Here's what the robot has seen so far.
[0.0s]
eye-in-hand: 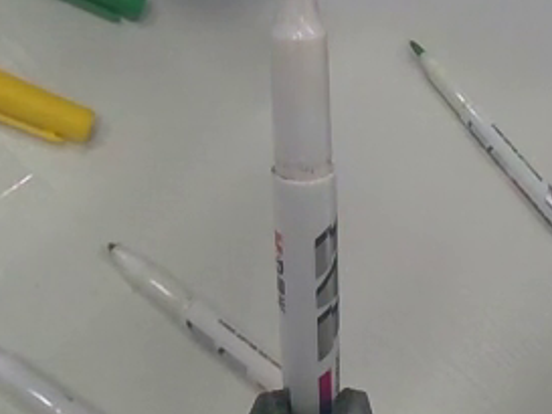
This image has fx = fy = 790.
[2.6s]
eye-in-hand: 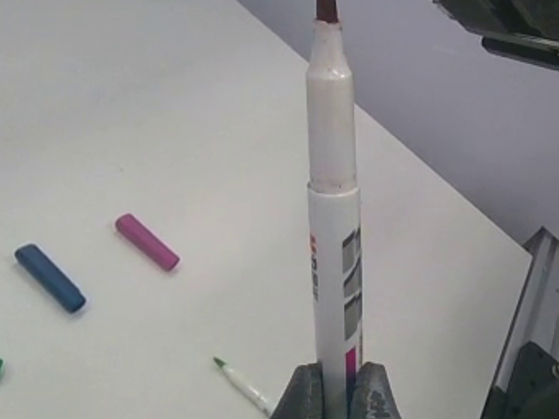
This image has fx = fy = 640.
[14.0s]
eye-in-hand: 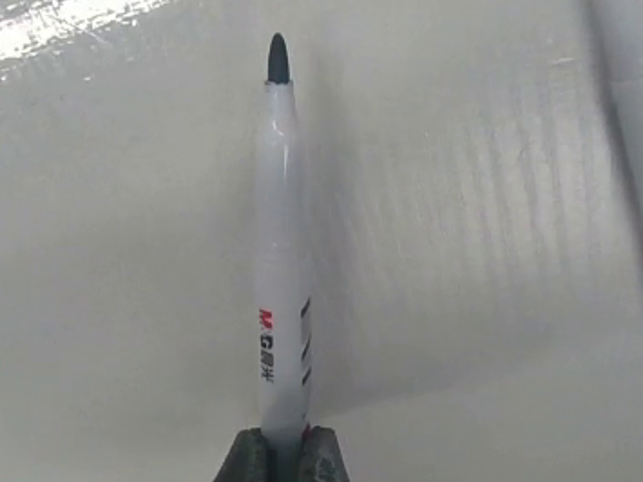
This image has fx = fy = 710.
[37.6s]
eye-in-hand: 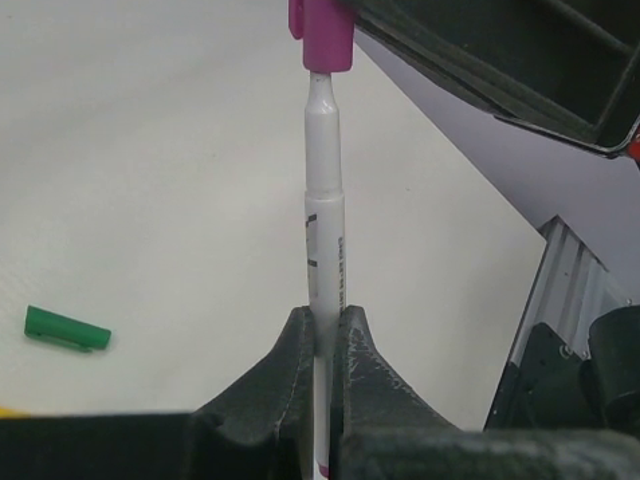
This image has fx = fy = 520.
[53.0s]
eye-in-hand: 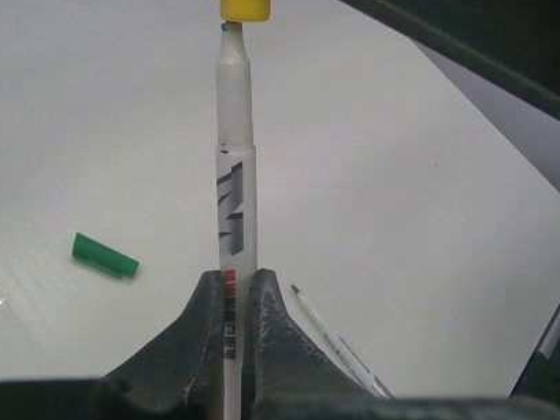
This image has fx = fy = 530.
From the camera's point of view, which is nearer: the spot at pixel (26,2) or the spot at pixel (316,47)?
The spot at pixel (26,2)

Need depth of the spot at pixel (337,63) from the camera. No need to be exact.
54 centimetres

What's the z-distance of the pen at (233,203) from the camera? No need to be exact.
13 centimetres

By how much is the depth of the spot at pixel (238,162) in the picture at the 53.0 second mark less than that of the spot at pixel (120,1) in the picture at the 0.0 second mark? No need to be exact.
15 centimetres

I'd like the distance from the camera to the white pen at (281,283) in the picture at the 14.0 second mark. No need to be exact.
12 centimetres

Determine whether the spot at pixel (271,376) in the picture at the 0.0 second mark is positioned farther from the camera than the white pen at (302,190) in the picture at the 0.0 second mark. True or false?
True

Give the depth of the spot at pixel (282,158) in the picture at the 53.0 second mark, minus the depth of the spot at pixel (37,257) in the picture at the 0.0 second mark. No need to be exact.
20 centimetres

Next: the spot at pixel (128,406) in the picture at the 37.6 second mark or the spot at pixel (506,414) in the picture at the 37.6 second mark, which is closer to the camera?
The spot at pixel (128,406) in the picture at the 37.6 second mark

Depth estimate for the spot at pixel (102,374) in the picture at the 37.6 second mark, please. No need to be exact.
28 centimetres

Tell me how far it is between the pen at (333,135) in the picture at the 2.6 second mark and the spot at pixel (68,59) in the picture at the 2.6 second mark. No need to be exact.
41 centimetres

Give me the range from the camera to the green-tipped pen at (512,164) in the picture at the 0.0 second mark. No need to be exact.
32 centimetres

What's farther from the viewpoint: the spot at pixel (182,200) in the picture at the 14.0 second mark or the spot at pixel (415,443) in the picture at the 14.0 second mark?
The spot at pixel (415,443) in the picture at the 14.0 second mark

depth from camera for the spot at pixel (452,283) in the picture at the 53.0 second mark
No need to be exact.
45 centimetres

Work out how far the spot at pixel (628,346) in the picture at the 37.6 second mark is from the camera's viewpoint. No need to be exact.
34 centimetres

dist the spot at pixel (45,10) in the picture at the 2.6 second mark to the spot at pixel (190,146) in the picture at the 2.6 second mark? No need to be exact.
15 centimetres

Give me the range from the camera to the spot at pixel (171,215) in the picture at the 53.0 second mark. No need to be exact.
36 centimetres

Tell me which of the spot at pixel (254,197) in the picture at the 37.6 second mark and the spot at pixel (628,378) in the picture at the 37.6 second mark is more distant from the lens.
The spot at pixel (254,197) in the picture at the 37.6 second mark

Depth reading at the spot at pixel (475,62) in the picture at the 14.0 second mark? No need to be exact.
13 centimetres

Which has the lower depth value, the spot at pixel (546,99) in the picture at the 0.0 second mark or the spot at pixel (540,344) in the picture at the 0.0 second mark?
The spot at pixel (540,344) in the picture at the 0.0 second mark

